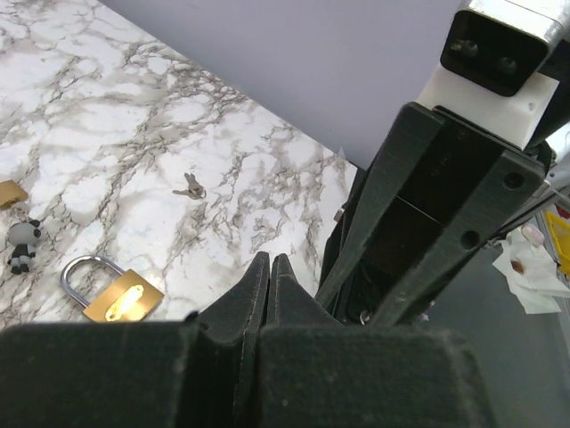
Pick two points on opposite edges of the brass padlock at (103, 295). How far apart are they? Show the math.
Actual size ≈ 6.0 cm
Edges: (88, 317), (122, 270)
Size in pixels = √((122 − 88)² + (317 − 270)²) = 58 px
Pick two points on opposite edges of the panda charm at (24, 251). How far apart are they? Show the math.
Actual size ≈ 5.3 cm
Edges: (23, 222), (25, 272)
Size in pixels = √((25 − 23)² + (272 − 222)²) = 50 px
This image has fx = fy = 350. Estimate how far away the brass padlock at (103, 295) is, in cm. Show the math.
Depth = focal length × actual size / size in pixels = 350 × 6.0 / 58 = 36.2 cm
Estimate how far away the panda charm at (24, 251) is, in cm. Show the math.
Depth = focal length × actual size / size in pixels = 350 × 5.3 / 50 = 37.1 cm
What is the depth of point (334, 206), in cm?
63.6
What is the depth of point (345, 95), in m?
0.70
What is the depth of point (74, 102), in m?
0.51
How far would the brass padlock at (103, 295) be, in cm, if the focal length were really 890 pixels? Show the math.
Depth = focal length × actual size / size in pixels = 890 × 6.0 / 58 = 92.1 cm
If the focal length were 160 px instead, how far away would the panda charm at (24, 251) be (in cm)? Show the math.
Depth = focal length × actual size / size in pixels = 160 × 5.3 / 50 = 17.0 cm
